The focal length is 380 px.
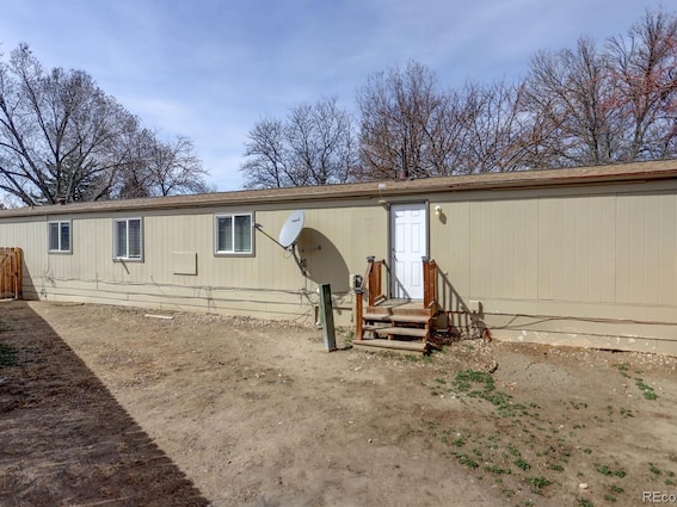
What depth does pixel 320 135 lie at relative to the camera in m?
21.9

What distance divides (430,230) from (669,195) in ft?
11.4

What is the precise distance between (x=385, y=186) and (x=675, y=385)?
5029 mm

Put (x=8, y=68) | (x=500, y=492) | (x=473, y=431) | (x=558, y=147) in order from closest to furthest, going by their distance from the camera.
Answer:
(x=500, y=492), (x=473, y=431), (x=558, y=147), (x=8, y=68)

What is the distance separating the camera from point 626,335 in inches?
229

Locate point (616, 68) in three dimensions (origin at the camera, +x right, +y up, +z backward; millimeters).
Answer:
(9967, 6635, -13722)

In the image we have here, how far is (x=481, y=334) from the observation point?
658 cm

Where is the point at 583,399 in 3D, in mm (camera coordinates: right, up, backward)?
(2702, -1606, -4234)

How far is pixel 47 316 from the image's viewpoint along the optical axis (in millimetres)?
8953

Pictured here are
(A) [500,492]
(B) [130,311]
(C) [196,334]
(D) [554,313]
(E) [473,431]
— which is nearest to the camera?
(A) [500,492]

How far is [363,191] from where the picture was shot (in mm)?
7354

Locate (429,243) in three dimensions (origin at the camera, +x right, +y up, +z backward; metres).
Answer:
(1.66, 0.18, -7.02)

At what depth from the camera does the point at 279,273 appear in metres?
8.24

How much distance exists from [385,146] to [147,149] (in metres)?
15.5

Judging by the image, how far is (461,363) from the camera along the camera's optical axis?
545cm

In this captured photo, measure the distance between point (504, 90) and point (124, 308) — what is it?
54.3 ft

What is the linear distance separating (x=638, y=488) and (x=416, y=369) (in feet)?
9.18

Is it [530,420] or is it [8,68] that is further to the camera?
[8,68]

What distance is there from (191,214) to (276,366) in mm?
5211

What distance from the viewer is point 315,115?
72.2 feet

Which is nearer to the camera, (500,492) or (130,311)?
(500,492)

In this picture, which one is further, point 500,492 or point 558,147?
point 558,147

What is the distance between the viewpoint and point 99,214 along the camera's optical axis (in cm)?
1046
